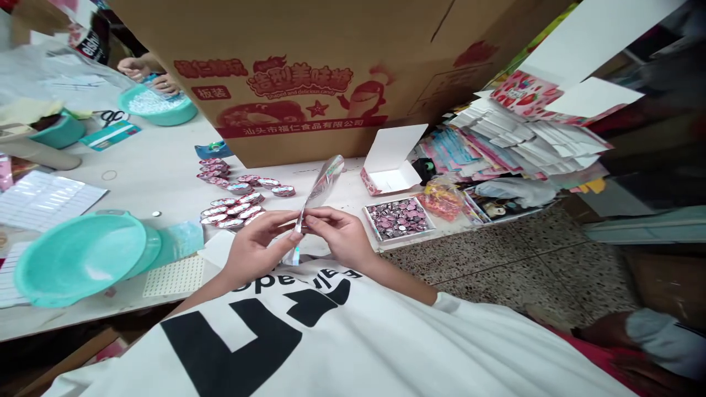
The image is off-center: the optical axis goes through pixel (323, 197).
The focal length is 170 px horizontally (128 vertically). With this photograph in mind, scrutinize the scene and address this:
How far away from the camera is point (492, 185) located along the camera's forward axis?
2.218 ft

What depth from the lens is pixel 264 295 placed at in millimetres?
185

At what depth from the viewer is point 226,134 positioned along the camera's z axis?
1.775 feet

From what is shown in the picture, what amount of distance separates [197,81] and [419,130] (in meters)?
0.63

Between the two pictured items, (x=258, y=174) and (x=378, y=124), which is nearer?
(x=378, y=124)

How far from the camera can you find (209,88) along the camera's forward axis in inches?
15.31

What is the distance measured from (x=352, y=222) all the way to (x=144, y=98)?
121.0 cm

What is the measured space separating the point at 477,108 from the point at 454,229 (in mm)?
549

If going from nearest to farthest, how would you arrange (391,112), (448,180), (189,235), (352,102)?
1. (352,102)
2. (391,112)
3. (189,235)
4. (448,180)

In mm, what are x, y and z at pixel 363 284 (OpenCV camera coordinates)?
(45, 131, 196)

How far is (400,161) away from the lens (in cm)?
74.4

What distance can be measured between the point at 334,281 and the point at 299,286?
42 millimetres

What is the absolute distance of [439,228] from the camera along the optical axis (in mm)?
682

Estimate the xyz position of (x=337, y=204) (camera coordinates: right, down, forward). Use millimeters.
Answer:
(55, 42, 708)

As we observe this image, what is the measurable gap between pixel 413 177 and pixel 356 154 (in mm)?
278

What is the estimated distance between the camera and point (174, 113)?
2.554 ft

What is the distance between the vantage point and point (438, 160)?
2.518 ft

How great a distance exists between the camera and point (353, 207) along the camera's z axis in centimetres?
70.7

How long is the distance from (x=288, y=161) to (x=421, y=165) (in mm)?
584

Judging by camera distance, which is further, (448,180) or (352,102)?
(448,180)

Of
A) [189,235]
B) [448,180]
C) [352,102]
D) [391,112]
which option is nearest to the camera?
[352,102]

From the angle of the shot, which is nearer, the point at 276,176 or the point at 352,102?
the point at 352,102

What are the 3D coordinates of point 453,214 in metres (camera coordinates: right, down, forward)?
(0.516, 0.094, 0.689)
